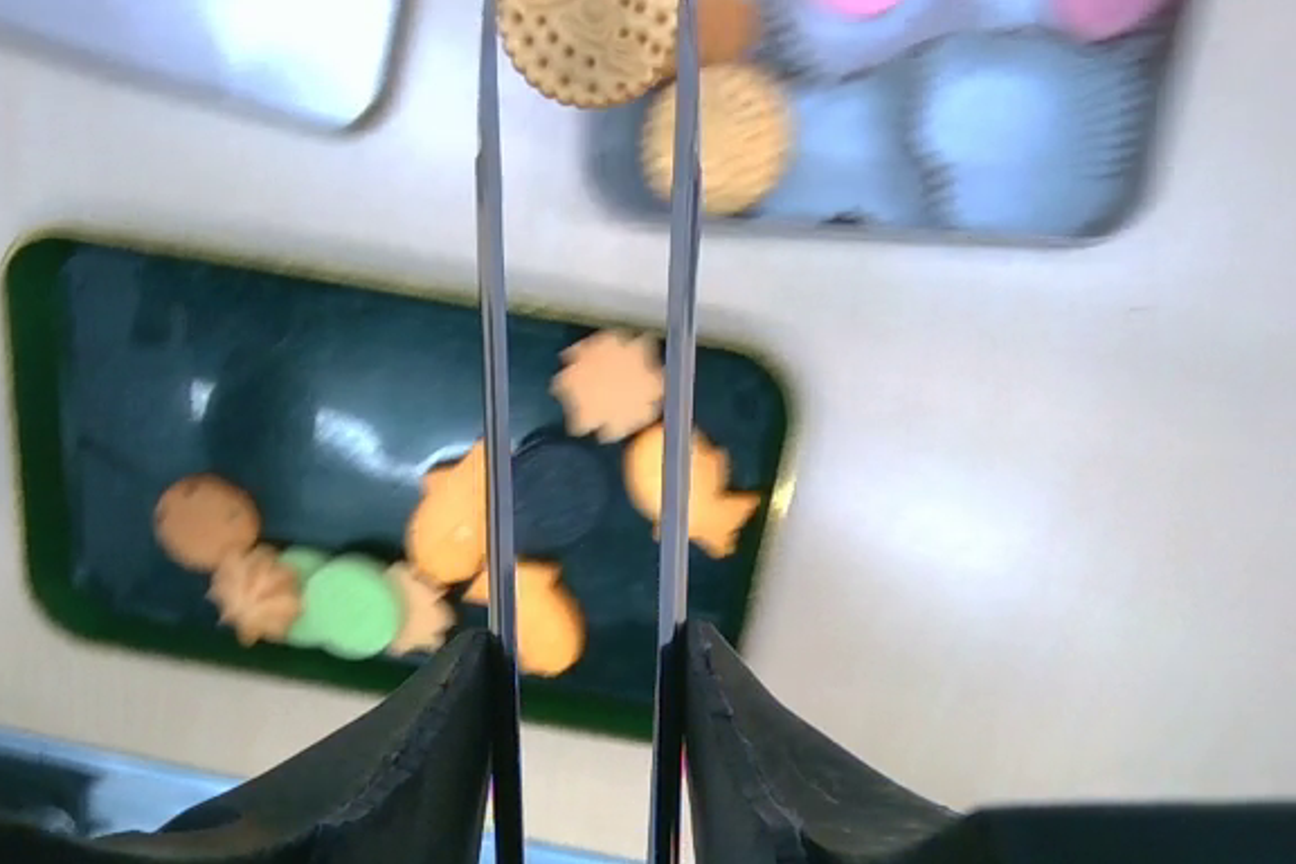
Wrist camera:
Sliding the dark tray @ (163, 367) over to the green cookie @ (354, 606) would move it in the image in this vertical direction: down.
To be horizontally centred in the photo, the green cookie would need to move right.
